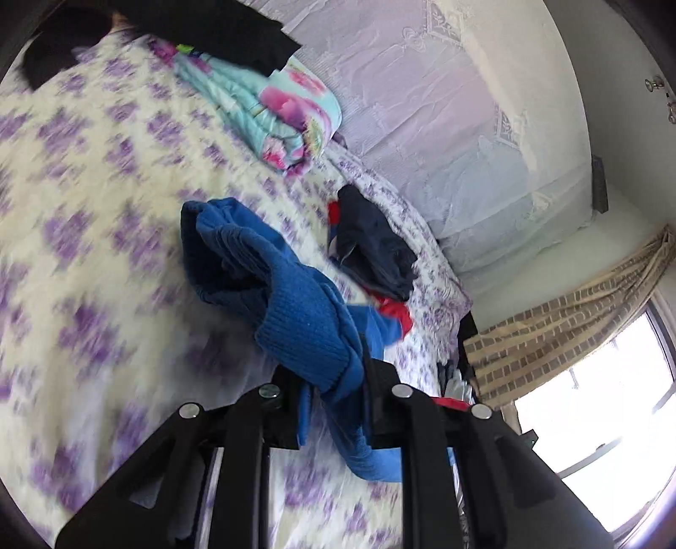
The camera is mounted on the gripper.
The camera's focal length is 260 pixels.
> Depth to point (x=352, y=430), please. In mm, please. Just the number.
89
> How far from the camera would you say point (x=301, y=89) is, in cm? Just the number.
44.9
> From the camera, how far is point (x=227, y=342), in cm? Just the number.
20.8
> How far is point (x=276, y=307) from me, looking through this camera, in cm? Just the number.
8.5
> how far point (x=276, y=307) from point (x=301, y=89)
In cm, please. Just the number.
55.5
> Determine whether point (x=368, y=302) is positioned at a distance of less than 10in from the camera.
No
